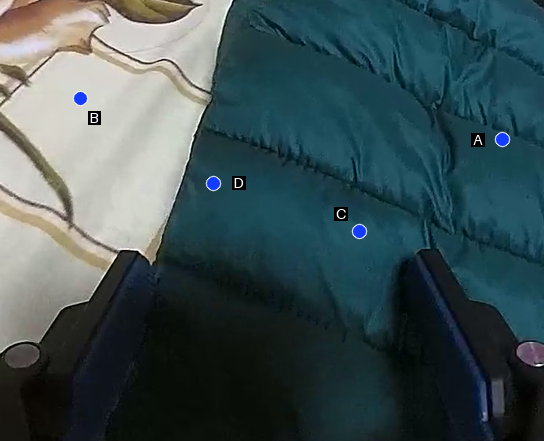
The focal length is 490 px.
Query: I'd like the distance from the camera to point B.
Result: about 0.209 m
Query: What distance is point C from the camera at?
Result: about 0.124 m
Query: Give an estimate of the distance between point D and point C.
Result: about 0.040 m
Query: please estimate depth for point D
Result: about 0.129 m
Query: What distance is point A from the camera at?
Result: about 0.144 m
